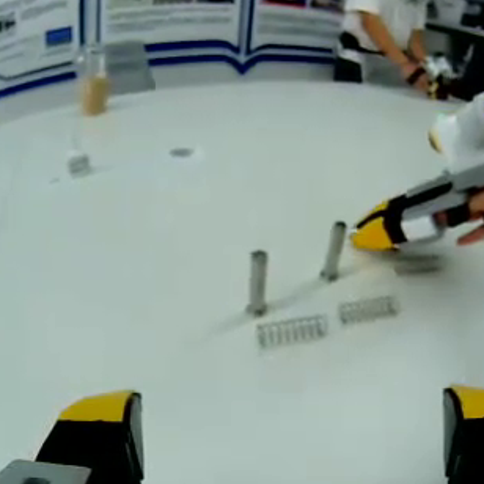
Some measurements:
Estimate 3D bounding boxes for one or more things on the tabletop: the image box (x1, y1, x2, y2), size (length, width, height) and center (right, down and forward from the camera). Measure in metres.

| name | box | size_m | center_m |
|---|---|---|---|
| metal cylinder | [247, 250, 267, 316] | [0.013, 0.009, 0.058] | [0.011, 0.034, 0.250] |

